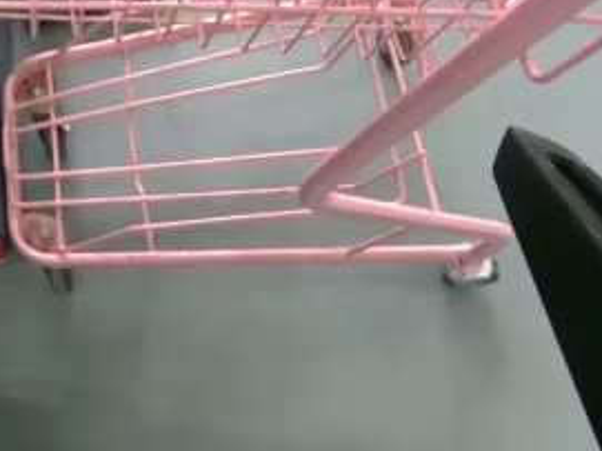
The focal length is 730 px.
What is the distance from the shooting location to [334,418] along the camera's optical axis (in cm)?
102.2

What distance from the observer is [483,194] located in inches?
45.22

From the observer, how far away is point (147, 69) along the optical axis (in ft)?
3.54

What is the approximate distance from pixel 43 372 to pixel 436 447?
53.2cm

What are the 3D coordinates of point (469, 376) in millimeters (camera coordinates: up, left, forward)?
(-204, -221, 1072)

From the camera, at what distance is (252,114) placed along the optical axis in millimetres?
1084

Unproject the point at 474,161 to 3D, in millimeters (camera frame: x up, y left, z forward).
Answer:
(97, -250, 1153)

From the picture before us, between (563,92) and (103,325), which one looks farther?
(563,92)

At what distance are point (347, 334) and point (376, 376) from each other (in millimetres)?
67

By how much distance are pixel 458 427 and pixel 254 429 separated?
0.27 m

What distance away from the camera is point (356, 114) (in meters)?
1.11

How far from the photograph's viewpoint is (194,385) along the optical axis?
0.99 meters

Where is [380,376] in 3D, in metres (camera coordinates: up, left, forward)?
(-0.204, -0.102, 1.047)

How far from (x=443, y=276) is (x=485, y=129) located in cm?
24.0

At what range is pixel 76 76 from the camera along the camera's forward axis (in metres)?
1.04

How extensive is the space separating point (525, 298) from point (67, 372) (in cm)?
64.8

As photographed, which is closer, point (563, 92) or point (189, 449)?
point (189, 449)

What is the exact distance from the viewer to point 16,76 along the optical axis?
0.90 m

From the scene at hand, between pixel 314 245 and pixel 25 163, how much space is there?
42.0cm

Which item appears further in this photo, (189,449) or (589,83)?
(589,83)

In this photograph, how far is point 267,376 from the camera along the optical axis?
3.324ft
